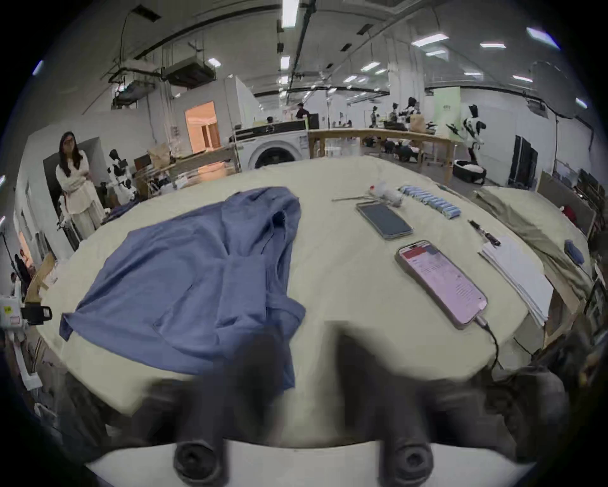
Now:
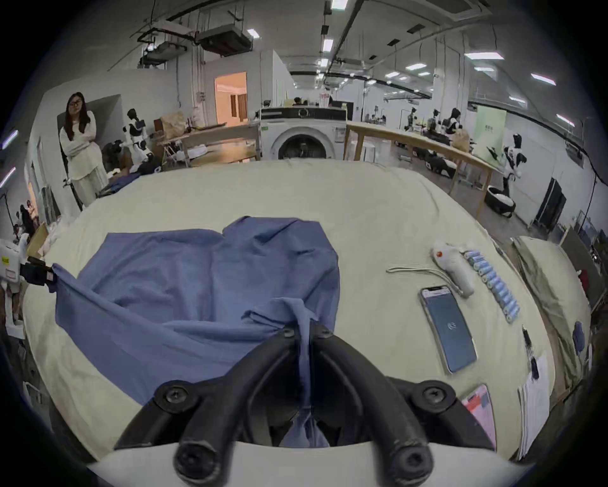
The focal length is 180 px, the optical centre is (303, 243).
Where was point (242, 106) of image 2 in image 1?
[214, 136]
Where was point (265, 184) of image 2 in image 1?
[248, 182]
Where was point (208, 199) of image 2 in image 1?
[207, 197]
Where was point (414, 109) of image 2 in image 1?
[375, 108]
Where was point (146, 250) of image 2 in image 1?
[170, 226]
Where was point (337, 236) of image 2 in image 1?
[299, 194]
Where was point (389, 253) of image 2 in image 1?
[335, 195]
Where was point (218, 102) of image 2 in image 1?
[191, 135]
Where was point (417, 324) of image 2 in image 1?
[355, 219]
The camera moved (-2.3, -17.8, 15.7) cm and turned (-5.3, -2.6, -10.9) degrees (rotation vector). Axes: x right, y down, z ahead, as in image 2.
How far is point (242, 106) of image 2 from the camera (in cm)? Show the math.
Same point in image 1: (214, 136)
Lens distortion: too large to triangulate
Depth ~ 507.2 cm
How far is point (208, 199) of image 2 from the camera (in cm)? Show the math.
Same point in image 1: (207, 197)
Lens distortion: too large to triangulate
Depth ~ 47.9 cm
